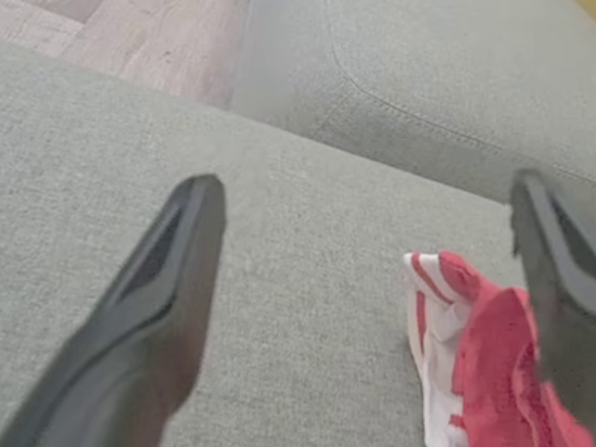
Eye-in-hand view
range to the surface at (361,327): 29.9 centimetres.
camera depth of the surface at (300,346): 27.8 centimetres.
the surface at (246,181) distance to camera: 35.9 centimetres.
